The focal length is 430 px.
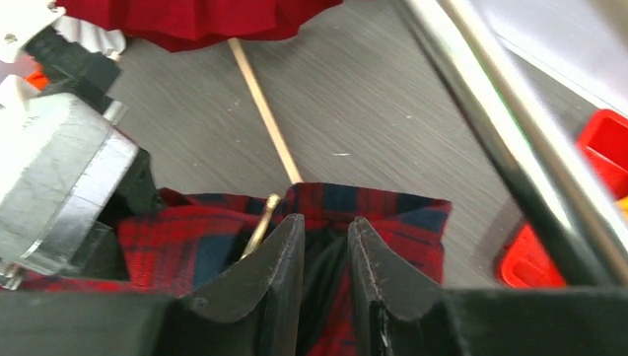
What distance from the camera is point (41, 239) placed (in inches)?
3.94

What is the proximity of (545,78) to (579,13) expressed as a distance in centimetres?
11.5

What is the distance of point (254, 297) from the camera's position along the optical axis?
77mm

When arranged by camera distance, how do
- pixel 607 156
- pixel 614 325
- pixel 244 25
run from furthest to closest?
pixel 607 156, pixel 244 25, pixel 614 325

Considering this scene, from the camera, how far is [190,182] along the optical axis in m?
0.648

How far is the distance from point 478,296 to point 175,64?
2.457ft

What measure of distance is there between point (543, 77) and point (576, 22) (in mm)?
100

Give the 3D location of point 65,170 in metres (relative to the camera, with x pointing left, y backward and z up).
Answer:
(0.058, -0.102, 0.002)

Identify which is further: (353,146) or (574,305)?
(353,146)

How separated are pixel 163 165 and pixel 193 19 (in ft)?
0.825

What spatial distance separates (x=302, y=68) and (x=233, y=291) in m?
0.651

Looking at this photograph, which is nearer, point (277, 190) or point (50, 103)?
point (50, 103)

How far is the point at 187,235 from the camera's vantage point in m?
0.191

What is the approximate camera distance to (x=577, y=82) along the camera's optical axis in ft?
2.170

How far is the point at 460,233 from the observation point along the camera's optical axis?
0.602 metres

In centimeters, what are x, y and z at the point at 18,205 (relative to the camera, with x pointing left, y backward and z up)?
(6.4, -9.4, -0.6)

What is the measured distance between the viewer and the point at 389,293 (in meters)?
0.077

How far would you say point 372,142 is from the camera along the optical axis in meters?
0.652

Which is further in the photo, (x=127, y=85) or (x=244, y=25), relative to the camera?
(x=127, y=85)

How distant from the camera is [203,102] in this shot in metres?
0.690

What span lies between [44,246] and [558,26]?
28.21 inches

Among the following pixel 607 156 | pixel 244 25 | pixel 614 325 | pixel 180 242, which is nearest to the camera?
pixel 614 325

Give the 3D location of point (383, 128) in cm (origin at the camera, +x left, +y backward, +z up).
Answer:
(-11.0, -65.8, 7.7)
